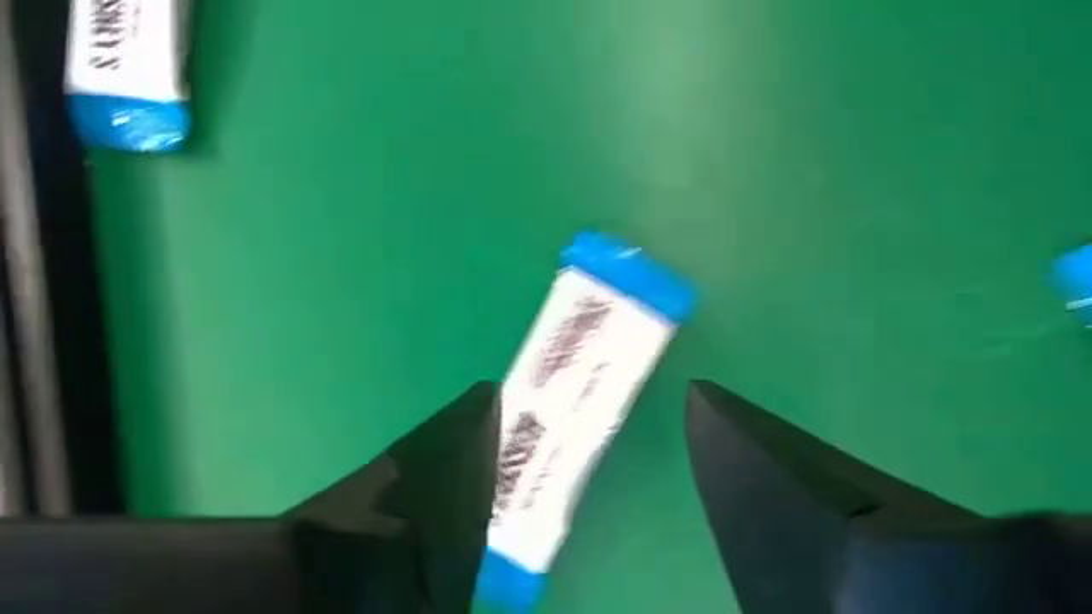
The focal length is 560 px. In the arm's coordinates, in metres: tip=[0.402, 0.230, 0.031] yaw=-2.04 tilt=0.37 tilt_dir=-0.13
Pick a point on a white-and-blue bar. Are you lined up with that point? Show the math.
White-and-blue bar: at (572, 384)
Spot straight below the gripper: (605, 388)
Gap right in the image ≈ -0.008 m
Gap up in the image ≈ 0.000 m
Image right, in the arm's axes = (cos(yaw), sin(yaw)) = (cos(-2.04), sin(-2.04)) = (-0.452, -0.892)
Image up, in the arm's axes = (-sin(yaw), cos(yaw)) = (0.892, -0.452)
Move = gap right × image right + gap up × image up = -0.008 × (-0.452, -0.892) + 0.000 × (0.892, -0.452) = (0.004, 0.007) m
Goal = tip + move = (0.402, 0.230) + (0.004, 0.007) = (0.406, 0.237) m
Length of the move = √(0.004² + 0.007²) = 0.008 m
Lined up (within 0.02 m)? 0.008 < 0.02, so yes
